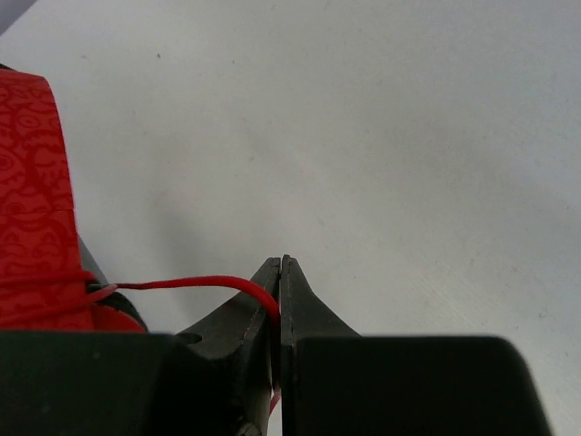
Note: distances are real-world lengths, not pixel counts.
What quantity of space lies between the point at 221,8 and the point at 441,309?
0.415 metres

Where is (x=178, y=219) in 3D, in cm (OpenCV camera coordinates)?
(-11.8, 0.2, 41.5)

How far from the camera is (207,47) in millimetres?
461

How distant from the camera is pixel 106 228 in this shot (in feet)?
1.442

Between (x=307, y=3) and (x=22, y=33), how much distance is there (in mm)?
422

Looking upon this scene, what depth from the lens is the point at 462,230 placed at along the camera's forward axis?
33.2 centimetres

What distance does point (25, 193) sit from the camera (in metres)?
0.140

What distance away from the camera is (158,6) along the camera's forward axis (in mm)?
500

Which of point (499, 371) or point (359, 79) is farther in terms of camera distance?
point (359, 79)

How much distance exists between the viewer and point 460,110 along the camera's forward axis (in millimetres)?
357

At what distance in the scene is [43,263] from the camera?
0.139 m

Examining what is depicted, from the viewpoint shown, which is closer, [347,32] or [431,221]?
[431,221]

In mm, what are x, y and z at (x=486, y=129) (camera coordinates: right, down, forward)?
(176, -79, 347)

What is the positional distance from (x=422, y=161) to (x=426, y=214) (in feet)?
0.165

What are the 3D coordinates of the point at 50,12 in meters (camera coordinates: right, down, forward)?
(-0.339, -0.291, 0.558)

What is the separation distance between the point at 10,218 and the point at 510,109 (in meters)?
0.373

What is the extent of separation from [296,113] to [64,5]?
15.85 inches

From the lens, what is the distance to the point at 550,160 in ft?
1.066

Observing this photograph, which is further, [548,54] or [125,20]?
[125,20]

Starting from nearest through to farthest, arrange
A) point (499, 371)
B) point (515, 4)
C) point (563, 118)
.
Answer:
1. point (499, 371)
2. point (563, 118)
3. point (515, 4)

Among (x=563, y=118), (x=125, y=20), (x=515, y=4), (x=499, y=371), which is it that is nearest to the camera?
(x=499, y=371)

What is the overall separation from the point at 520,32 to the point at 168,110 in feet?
1.218

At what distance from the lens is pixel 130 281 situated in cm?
41.4
